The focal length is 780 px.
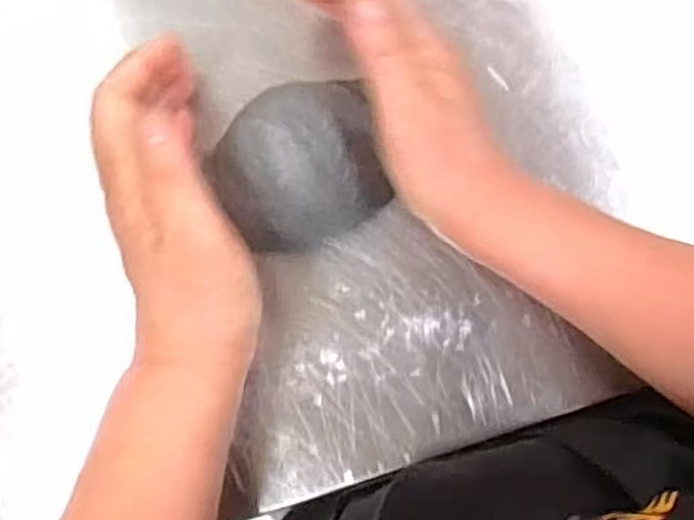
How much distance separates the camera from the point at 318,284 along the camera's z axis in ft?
1.319

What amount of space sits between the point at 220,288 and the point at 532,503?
0.496 feet

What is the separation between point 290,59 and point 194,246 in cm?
12.5

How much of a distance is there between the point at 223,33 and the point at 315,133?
93 mm

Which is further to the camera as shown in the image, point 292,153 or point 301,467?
point 301,467

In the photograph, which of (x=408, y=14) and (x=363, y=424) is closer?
(x=408, y=14)

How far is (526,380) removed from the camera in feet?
1.278

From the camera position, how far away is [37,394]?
0.413 meters

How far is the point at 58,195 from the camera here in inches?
16.46

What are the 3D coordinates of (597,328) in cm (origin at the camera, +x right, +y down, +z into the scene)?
(10.4, 2.8, 31.1)

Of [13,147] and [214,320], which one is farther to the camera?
[13,147]

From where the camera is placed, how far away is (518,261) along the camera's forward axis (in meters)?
0.325

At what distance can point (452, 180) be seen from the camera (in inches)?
12.88

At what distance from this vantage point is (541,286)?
1.057 feet

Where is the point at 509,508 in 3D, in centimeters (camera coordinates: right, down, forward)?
(6.6, 10.1, 31.0)

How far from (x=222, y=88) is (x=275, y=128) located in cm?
6.8

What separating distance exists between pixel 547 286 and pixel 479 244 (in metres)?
0.034

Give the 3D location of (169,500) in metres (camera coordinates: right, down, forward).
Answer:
(-0.063, 0.091, 0.320)

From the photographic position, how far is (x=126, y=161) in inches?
13.29

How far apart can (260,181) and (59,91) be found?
12.3 centimetres

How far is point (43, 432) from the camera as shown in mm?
412
